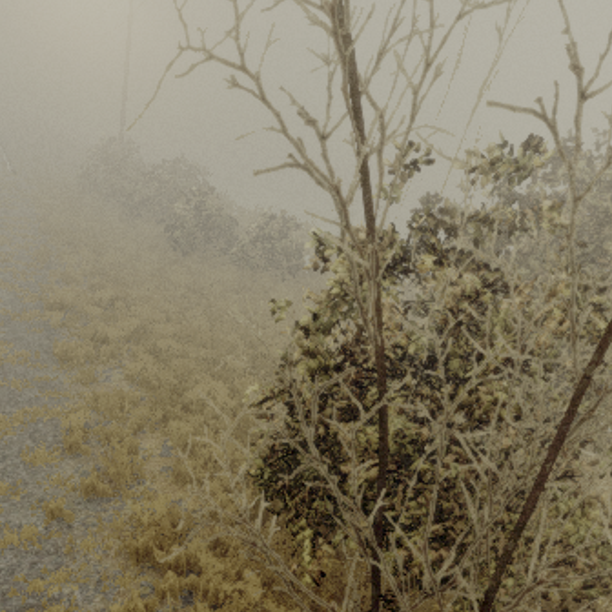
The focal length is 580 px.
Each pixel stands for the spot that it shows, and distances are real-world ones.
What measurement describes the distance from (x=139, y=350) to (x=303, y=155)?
11.5m

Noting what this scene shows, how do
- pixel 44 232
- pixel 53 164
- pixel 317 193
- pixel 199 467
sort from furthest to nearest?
pixel 317 193 > pixel 53 164 > pixel 44 232 > pixel 199 467

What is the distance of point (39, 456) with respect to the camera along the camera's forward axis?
993cm

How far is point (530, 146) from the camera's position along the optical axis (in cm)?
604

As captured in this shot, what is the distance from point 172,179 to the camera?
3189cm

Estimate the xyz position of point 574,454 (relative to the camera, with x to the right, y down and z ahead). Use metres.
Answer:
(3.33, 1.84, 6.68)

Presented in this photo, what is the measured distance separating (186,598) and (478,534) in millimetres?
4823

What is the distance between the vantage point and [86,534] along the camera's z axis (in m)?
8.28

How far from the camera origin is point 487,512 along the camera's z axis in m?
3.96

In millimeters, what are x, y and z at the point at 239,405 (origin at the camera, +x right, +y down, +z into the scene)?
(-1393, 2243, 12868)

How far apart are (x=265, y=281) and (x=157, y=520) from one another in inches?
620

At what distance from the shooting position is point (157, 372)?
13.7m

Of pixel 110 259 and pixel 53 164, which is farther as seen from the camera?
pixel 53 164

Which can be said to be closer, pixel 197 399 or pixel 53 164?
pixel 197 399

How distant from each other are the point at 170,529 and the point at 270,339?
351 inches

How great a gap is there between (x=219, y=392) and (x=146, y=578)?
518 cm

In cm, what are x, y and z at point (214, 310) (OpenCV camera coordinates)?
(-270, 26, 1843)

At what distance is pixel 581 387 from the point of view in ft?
11.1

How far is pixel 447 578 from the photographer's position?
6.02 meters

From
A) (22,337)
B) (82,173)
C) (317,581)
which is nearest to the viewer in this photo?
(317,581)

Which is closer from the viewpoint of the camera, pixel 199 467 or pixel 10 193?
pixel 199 467
